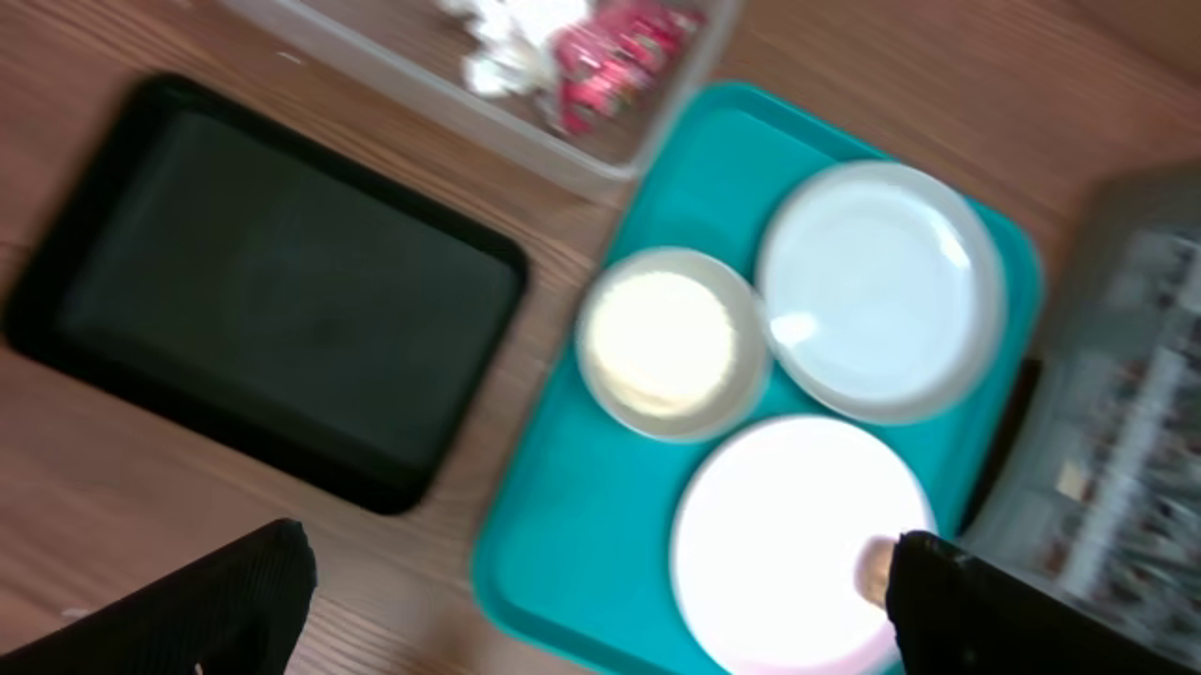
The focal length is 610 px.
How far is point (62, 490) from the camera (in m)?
0.378
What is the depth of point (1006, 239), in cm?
45.8
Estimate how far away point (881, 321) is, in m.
0.448
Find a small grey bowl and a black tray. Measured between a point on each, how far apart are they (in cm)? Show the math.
Small grey bowl: pixel (695, 428), depth ≈ 39.8 cm
Black tray: pixel (256, 289), depth ≈ 39.7 cm
Offset in the image plane ≈ 30.1 cm
Depth offset = 39.8 − 39.7 = 0.1 cm
Straight-line distance = √(offset in the image plane² + depth offset²) = √(30.1² + 0.1²) = 30.1 cm
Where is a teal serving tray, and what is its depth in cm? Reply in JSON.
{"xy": [569, 565], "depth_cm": 41.2}
